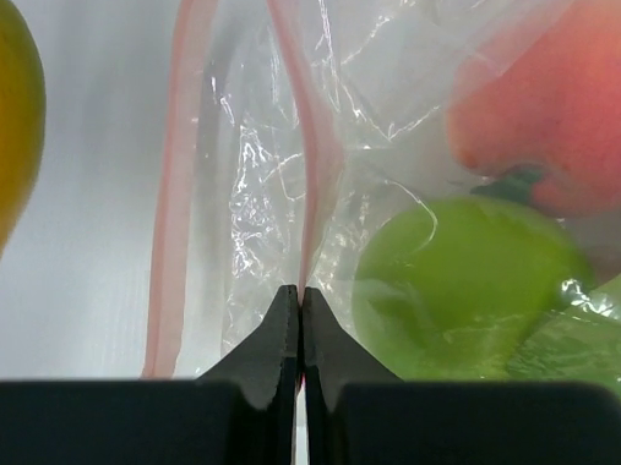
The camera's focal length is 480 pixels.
hey which is further back, the green apple seen at (466, 293) or the pink zip strip seen at (314, 120)
pink zip strip

What's the distance to the spot at (441, 113) from the camera position in inches? Round it. Number only.
8

Along the viewing direction, how far away is the spot at (543, 251) in inches? Round it. Number only.
7

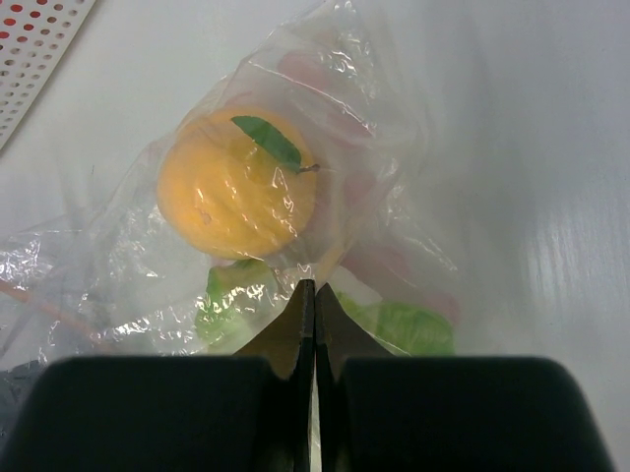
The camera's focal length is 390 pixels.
hey which is further back, the orange seen at (239, 187) or the spot at (160, 83)
spot at (160, 83)

What's the distance to the spot at (190, 167) from the camera position in inches? Round it. Number only.
7

Along the viewing direction, how far away is the spot at (538, 312) in inches? Round it. Number only.
7

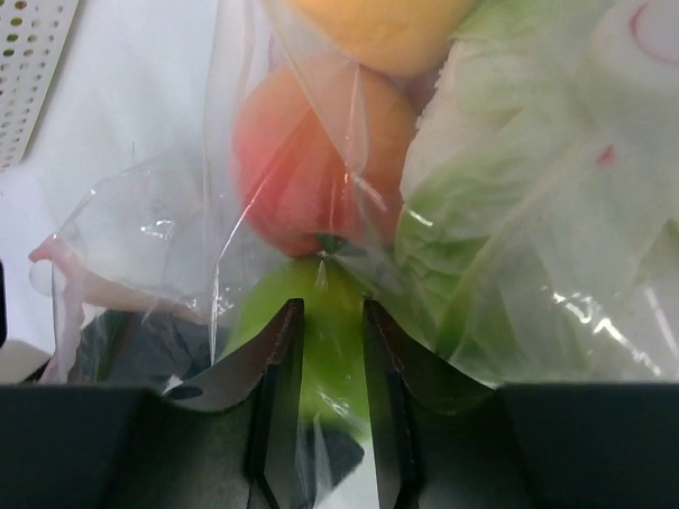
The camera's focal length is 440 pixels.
What's the distance to the apple seen at (331, 344) from the camera position in inches? Round it. Number only.
6

Along the viewing direction, how far away is the pink-red fruit seen at (300, 170) in inches? Round it. Number only.
6

